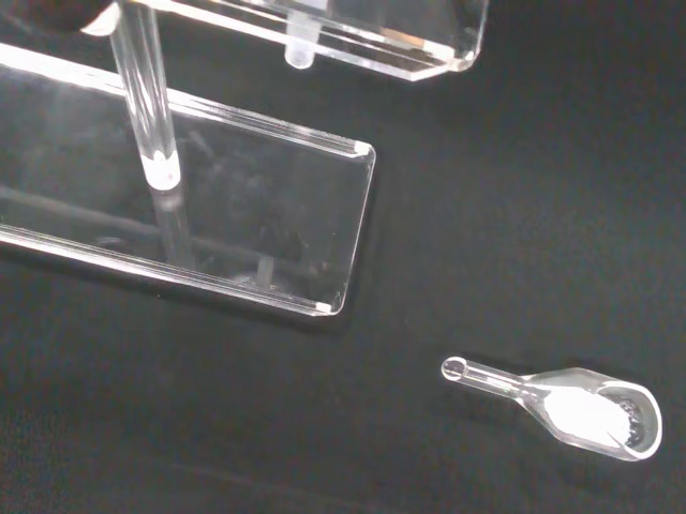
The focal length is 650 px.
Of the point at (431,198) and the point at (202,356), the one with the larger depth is the point at (431,198).
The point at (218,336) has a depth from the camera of 30 cm.
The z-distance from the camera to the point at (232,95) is 35 cm.
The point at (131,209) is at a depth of 32 cm.
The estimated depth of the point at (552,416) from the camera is 31 cm.
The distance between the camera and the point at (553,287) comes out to 34 cm.
